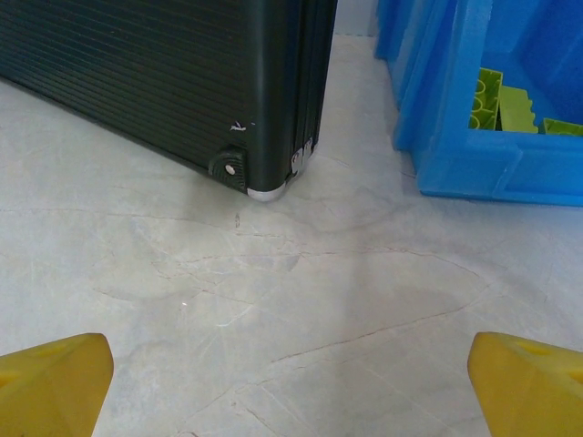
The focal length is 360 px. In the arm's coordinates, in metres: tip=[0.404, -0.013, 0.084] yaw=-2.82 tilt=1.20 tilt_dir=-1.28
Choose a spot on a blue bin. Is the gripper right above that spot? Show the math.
Blue bin: at (435, 43)
Where the gripper would land: (278, 420)
Error right in the picture ~ 0.077 m
Error up in the picture ~ 0.157 m
Picture right, in the arm's axes = (cos(yaw), sin(yaw)) = (cos(-2.82), sin(-2.82)) = (-0.949, -0.316)
Picture up, in the arm's axes = (-sin(yaw), cos(yaw)) = (0.316, -0.949)
Move = error right * picture right + error up * picture up = 0.077 * (-0.949, -0.316) + 0.157 * (0.316, -0.949) = (-0.023, -0.173) m
Goal = tip + move = (0.404, -0.013) + (-0.023, -0.173) = (0.381, -0.186) m
Length of the move = sqrt((-0.023)**2 + (-0.173)**2) = 0.175 m
Lined up (within 0.02 m)? 0.175 >= 0.02, so no
